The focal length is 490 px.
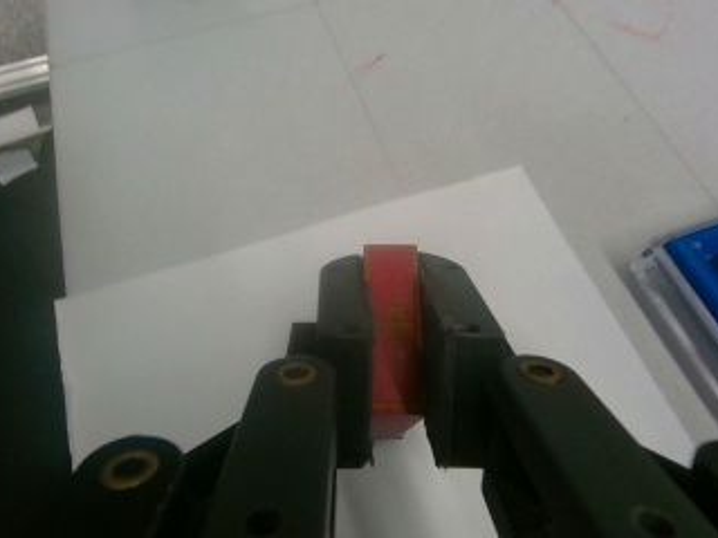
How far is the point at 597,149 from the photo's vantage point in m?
0.165

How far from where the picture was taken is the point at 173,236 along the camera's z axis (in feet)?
0.493

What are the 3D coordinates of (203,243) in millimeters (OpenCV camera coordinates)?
(-48, -8, 149)

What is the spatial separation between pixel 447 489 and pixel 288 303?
6.4 cm

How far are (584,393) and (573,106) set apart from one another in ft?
0.448

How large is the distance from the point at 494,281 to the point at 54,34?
19.2 cm

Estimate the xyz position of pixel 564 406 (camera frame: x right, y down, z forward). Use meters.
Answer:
(0.027, 0.018, 0.064)

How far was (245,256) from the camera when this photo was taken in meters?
0.147

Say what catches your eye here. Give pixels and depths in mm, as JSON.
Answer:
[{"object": "red block", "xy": [391, 326], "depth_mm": 94}]

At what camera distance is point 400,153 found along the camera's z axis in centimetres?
16.4

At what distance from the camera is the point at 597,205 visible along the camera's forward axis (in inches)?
6.12

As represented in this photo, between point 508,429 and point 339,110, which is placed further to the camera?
point 339,110

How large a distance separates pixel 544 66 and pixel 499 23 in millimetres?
27

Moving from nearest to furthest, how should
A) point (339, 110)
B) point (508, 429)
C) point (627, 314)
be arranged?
1. point (508, 429)
2. point (627, 314)
3. point (339, 110)

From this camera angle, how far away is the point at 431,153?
0.164 meters

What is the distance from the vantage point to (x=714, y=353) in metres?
0.126

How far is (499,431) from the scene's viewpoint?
0.072 metres

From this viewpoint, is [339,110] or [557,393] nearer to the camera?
[557,393]
